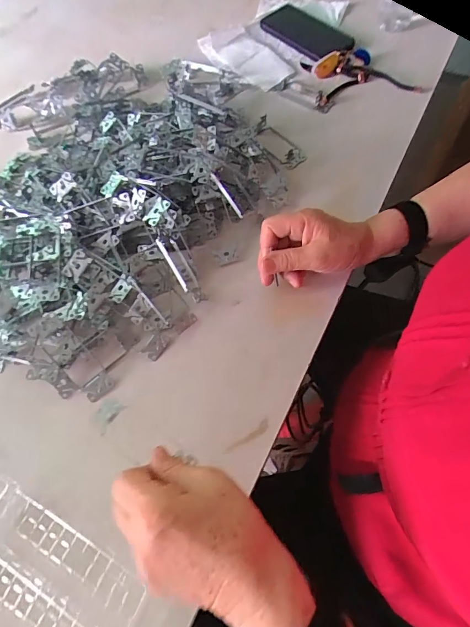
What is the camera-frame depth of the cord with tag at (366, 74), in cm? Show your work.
Opposite edges: (322, 101), (429, 89)
Actual span across the line of sight ≈ 16.9 cm
Span in the image = √((429 - 322)² + (101 - 89)²) = 108 px
Focal length ≈ 390 px
Depth = focal length · actual span / span in the image = 390 · 16.9 / 108 = 61.0 cm
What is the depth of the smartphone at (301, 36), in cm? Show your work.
Opposite edges: (274, 10), (347, 51)
Actual span across the line of sight ≈ 14.2 cm
Span in the image = √((347 - 274)² + (51 - 10)²) = 84 px
Depth = focal length · actual span / span in the image = 390 · 14.2 / 84 = 65.9 cm
